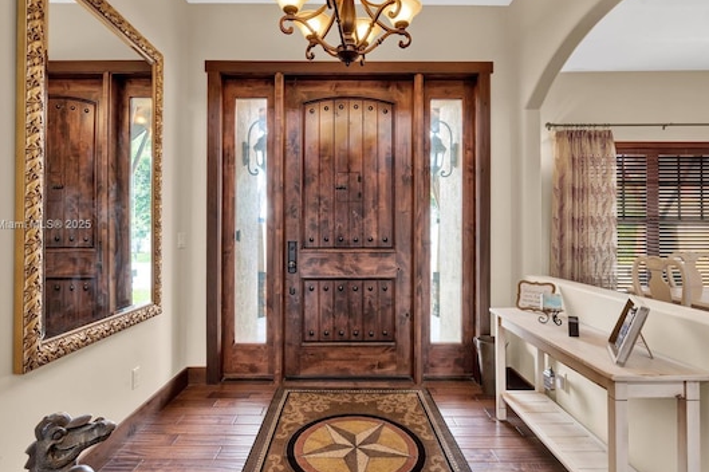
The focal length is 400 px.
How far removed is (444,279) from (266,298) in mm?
1486

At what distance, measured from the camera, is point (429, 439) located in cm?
239

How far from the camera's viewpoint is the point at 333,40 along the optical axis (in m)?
3.20

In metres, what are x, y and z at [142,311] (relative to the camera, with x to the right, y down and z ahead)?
(-1.32, 0.47, 2.47)

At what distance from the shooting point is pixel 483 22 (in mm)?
3210

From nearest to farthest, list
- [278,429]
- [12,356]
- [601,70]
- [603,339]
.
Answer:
[12,356] < [603,339] < [278,429] < [601,70]

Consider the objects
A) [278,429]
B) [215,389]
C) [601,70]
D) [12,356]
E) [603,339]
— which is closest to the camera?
[12,356]

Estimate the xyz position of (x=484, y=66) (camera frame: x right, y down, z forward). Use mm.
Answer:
(1053, -1377, 3211)

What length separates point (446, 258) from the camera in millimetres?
3353

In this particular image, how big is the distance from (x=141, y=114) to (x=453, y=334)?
2.82m

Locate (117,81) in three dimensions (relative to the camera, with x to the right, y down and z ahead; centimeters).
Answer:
(-131, -86, 216)

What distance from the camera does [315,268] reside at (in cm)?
327

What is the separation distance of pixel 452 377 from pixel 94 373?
254 cm

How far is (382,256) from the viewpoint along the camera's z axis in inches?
129

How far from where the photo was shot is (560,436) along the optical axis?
2.09 meters

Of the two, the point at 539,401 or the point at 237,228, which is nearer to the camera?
the point at 539,401

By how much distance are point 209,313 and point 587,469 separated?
2.62 meters

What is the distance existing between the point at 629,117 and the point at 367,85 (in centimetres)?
297

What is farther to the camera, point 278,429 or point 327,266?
point 327,266

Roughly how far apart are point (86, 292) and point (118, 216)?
0.48m

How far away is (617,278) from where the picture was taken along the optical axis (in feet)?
13.7

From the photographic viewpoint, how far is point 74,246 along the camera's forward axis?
1.83 meters

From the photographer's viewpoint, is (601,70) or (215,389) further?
(601,70)
